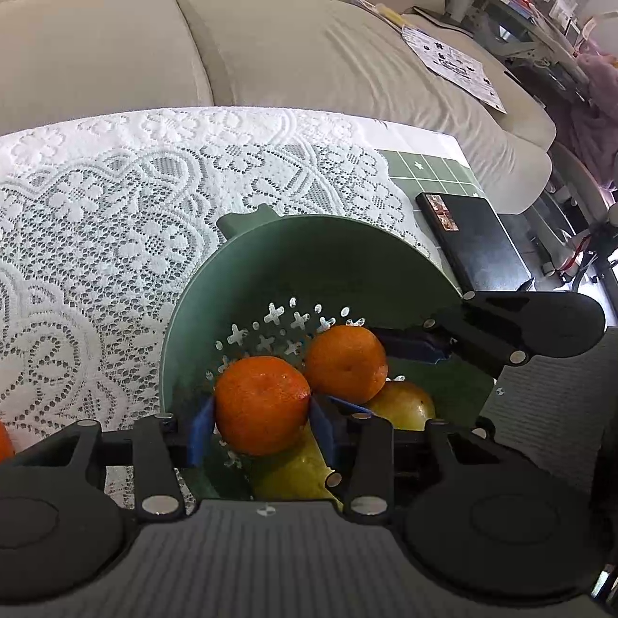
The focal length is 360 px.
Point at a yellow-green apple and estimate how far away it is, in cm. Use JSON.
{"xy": [404, 404], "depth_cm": 19.4}
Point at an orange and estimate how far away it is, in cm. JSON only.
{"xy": [262, 404], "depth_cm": 14.0}
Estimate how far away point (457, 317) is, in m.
0.16
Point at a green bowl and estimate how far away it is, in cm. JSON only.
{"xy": [312, 257], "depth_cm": 22.2}
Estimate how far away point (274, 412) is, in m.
0.14
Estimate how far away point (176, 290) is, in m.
0.25
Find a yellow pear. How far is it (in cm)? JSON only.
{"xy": [293, 471], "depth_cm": 16.1}
